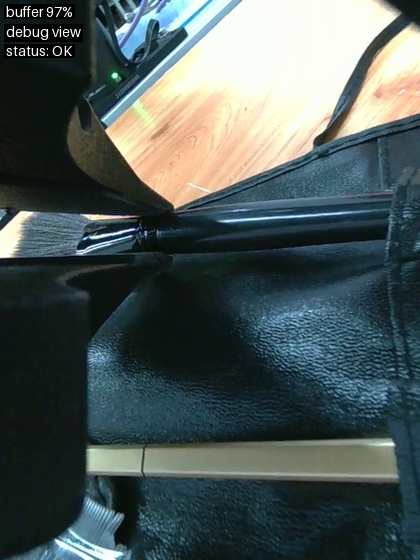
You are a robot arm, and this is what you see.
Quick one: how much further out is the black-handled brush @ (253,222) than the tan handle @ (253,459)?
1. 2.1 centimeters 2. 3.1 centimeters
2.

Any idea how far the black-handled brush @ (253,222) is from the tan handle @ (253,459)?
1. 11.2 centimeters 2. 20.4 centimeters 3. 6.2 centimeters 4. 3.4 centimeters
3.

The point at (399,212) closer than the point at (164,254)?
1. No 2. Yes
2.

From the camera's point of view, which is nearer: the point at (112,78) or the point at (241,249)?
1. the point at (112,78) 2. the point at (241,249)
2.

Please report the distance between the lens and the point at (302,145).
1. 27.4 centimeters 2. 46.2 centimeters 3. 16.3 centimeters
3.

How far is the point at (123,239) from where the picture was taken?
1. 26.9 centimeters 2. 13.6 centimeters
2.

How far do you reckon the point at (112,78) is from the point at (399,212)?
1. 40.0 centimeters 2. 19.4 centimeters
1.

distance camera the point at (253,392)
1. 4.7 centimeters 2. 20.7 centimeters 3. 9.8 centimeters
3.

